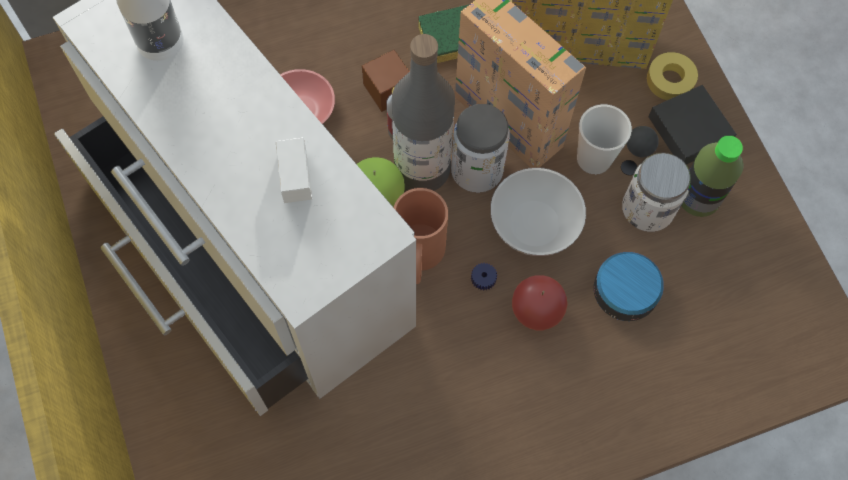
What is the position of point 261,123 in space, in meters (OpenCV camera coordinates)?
(-0.173, -0.124, 1.098)

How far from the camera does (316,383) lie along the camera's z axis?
1217mm

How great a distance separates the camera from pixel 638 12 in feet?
4.41

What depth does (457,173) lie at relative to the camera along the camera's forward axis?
1.36 m

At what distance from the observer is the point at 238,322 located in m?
1.30

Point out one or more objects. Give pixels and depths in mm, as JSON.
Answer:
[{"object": "cube", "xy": [383, 77], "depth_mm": 1398}, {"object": "cup", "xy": [602, 134], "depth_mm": 1393}]

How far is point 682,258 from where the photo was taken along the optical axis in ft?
4.45

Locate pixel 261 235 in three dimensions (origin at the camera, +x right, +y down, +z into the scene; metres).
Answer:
(-0.165, -0.005, 1.049)

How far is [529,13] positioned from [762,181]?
1.281 ft

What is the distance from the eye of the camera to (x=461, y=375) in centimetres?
129.5

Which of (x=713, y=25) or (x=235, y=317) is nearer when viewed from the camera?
(x=235, y=317)

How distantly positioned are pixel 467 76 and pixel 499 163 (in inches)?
5.16

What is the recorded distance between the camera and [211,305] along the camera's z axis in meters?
1.31

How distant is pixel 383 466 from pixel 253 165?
41.3cm

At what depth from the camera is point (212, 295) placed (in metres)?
1.31

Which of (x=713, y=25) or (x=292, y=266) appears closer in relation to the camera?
(x=292, y=266)

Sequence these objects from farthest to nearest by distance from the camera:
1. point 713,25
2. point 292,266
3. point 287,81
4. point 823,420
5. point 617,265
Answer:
point 713,25 > point 823,420 > point 287,81 > point 617,265 > point 292,266

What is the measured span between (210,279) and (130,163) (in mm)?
204
